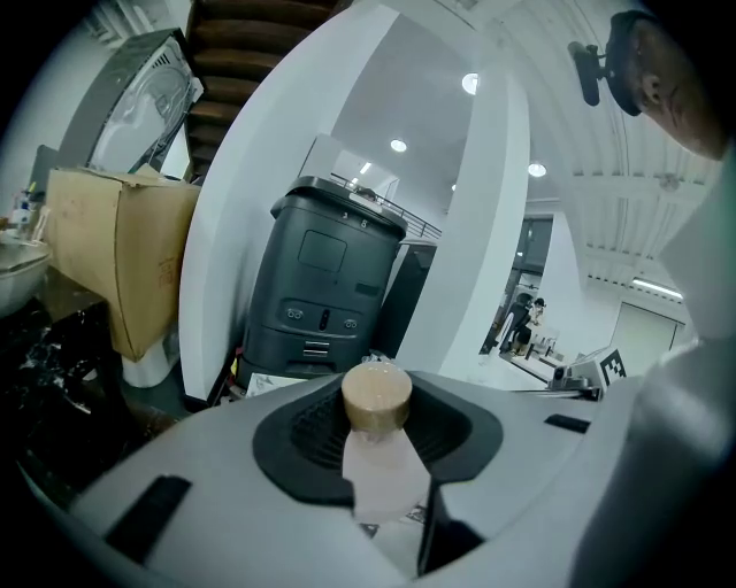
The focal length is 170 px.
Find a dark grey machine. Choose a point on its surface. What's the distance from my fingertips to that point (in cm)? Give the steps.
Where the fingertips would meet: pixel (381, 369), depth ≈ 11.0 cm
Dark grey machine: pixel (322, 285), depth ≈ 63.5 cm
Ahead = object depth - fingertip depth = 63.5 - 11.0 = 52.5 cm
Right of the fingertips ≈ -18.3 cm
Down from the fingertips ≈ -6.9 cm
Total distance = sqrt(ahead^2 + right^2 + down^2) = sqrt(52.5^2 + (-18.3)^2 + (-6.9)^2) = 56.0 cm
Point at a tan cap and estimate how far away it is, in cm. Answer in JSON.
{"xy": [376, 395], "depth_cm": 8.8}
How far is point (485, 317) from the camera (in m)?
0.567
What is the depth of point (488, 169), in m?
0.517
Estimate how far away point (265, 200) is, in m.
0.750
